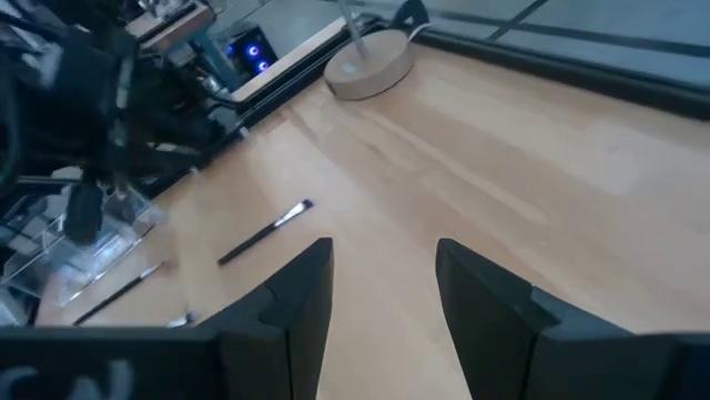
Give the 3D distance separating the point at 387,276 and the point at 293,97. It's about 43.2cm.
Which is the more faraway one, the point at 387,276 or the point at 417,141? The point at 417,141.
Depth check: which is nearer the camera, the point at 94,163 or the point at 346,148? I'd say the point at 94,163.
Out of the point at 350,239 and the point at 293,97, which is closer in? The point at 350,239, by the look of it.
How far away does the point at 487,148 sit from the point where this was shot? Maybe 37.5cm.
